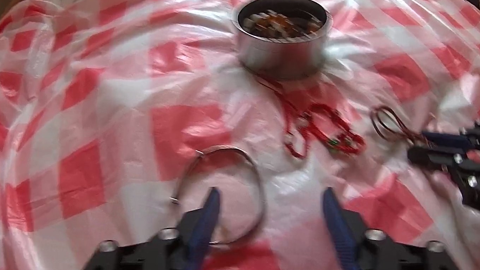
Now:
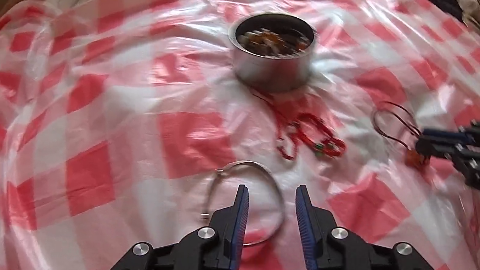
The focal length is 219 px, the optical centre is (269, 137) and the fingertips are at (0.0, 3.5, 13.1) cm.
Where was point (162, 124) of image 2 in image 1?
[154, 119]
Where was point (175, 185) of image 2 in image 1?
[166, 188]
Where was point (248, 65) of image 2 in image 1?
[254, 51]
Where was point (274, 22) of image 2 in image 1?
[282, 4]
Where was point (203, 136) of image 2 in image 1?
[201, 132]
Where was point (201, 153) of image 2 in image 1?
[197, 151]
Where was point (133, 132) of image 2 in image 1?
[122, 129]
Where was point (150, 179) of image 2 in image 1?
[138, 182]
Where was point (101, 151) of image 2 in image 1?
[93, 150]
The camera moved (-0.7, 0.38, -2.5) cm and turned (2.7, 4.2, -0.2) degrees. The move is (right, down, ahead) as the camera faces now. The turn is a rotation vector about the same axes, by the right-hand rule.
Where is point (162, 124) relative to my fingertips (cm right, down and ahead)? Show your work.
Same point in image 1: (154, 119)
Lens distortion: noticeable, but triangulation still works here
Without the rotation = (154, 119) rotated by (-2.7, -4.2, 0.2) degrees = (133, 128)
Parallax in x = 133 − 162 = -29 px
Pixels from centre = 133 − 269 = -136 px
Depth = (focal length × move right − pixels from centre × move ahead) ÷ parallax = (219 × (-0.7) − (-136) × (-2.5)) ÷ (-29) = (-153.3 − 340) ÷ (-29) = -493.3 ÷ (-29) = 17.0 cm
Right of the camera ≈ -9.1 cm
Down from the camera ≈ -1.1 cm
From the fingertips = (right, down, depth) − fingertips = (-9.1, -1.1, 17.0) − (0.0, 3.5, 13.1) = (-9.1, -4.6, 3.9) cm
Between the fingers? no
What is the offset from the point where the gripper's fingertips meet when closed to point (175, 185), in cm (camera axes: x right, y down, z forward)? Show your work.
Same point in image 1: (166, 188)
Lens distortion: noticeable, but triangulation still works here
Without the rotation = (166, 188) rotated by (-2.7, -4.2, 0.2) degrees = (144, 201)
Parallax in x = 144 − 175 = -31 px
Pixels from centre = 144 − 269 = -125 px
Depth = (focal length × move right − pixels from centre × move ahead) ÷ parallax = (219 × (-0.7) − (-125) × (-2.5)) ÷ (-31) = (-153.3 − 312.5) ÷ (-31) = -465.8 ÷ (-31) = 15.0 cm
Right of the camera ≈ -7.0 cm
Down from the camera ≈ 3.6 cm
From the fingertips = (right, down, depth) − fingertips = (-7.0, 3.6, 15.0) − (0.0, 3.5, 13.1) = (-7.0, 0.1, 1.9) cm
Between the fingers? no
